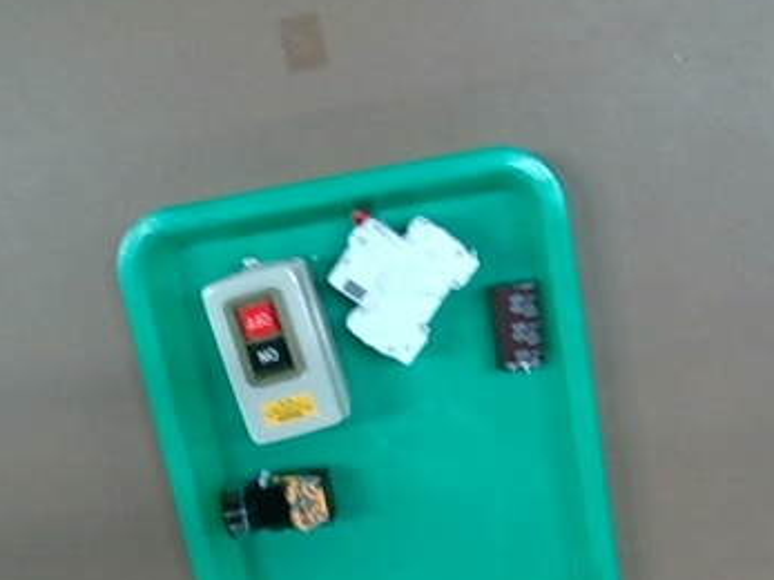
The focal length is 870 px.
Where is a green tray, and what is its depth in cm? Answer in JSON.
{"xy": [460, 574], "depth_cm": 57.1}
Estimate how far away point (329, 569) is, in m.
0.57
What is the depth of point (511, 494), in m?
0.56
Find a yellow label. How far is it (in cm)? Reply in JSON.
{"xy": [297, 407], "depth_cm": 49.5}
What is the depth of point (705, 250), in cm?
51.7
